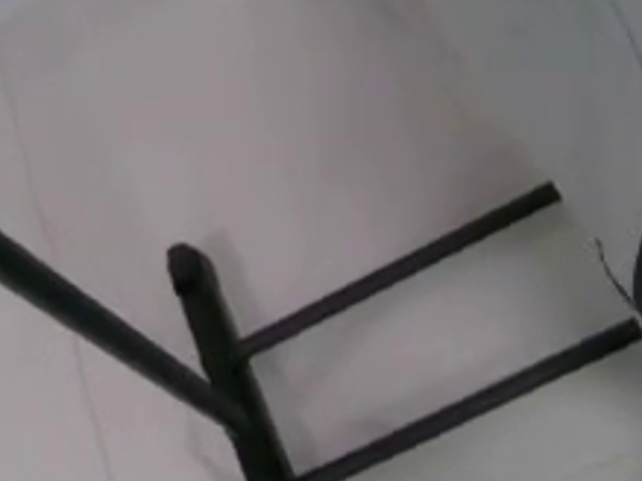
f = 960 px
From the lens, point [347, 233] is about 92 centimetres away.
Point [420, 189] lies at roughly 92 centimetres from the camera.
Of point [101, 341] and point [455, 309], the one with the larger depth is point [455, 309].
